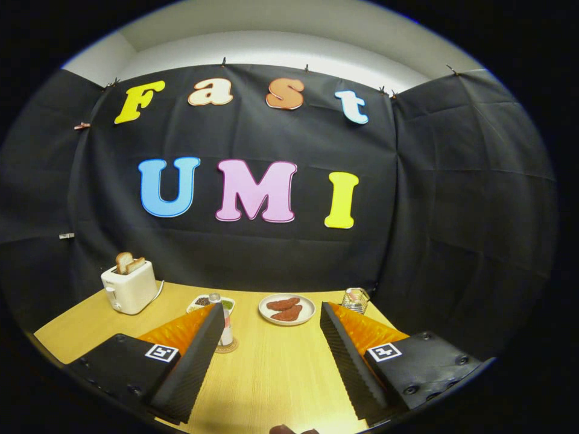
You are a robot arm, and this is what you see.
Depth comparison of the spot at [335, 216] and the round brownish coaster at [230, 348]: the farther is the spot at [335, 216].
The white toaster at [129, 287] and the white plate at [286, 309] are 54.2 centimeters apart.
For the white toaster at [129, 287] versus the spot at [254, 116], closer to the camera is the white toaster at [129, 287].
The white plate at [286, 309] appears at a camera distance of 61.6 centimeters.
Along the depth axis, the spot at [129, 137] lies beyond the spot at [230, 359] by 35.8 centimeters.
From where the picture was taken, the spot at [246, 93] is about 78.4 centimeters away.
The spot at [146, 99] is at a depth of 67.7 centimeters.
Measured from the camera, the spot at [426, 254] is 76.2 centimeters away.
